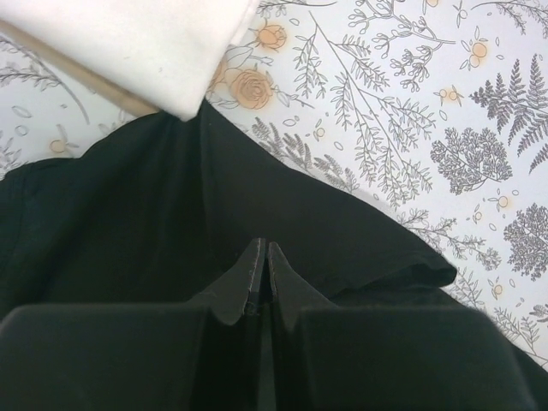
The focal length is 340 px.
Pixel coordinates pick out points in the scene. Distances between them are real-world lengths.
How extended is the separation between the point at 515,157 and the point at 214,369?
31.5cm

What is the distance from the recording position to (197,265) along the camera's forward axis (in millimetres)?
212

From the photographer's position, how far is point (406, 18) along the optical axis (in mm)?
247

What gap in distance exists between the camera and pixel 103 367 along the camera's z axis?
31mm

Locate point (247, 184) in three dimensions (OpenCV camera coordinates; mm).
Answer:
(-13, -16, 219)

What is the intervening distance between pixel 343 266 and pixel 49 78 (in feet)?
0.72

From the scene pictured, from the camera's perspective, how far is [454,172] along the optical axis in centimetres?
26.0

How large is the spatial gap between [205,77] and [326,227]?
0.12 m

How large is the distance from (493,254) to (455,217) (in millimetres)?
48

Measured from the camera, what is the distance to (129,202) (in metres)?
0.21

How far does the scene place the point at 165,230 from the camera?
0.21 metres

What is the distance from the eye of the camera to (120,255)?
0.21 meters

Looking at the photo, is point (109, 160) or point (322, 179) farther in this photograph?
point (322, 179)

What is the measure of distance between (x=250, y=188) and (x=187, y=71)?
7.9 cm

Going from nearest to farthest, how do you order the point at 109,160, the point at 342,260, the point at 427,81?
1. the point at 109,160
2. the point at 342,260
3. the point at 427,81

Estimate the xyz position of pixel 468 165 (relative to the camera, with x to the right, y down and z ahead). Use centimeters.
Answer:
(15.9, -3.4, 26.2)

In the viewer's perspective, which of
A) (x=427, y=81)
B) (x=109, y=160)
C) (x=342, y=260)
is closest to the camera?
(x=109, y=160)

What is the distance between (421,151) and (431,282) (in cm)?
9.8

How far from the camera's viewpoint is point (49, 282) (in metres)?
0.20

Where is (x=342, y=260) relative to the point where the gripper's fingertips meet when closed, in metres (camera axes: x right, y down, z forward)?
(0.051, 0.016, 0.072)

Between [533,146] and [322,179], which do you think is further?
[533,146]

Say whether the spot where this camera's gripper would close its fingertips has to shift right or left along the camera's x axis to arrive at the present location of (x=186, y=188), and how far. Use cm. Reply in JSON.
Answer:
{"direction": "left", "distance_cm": 5.0}

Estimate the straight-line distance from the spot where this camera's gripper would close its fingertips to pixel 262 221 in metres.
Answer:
0.07

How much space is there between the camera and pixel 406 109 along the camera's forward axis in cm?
25.0

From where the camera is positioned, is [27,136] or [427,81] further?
[427,81]

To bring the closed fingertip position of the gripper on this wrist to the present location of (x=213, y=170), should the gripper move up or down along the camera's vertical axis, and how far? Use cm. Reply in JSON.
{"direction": "up", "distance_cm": 4.2}

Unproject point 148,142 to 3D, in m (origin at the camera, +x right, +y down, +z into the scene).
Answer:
(-0.073, -0.041, 0.205)
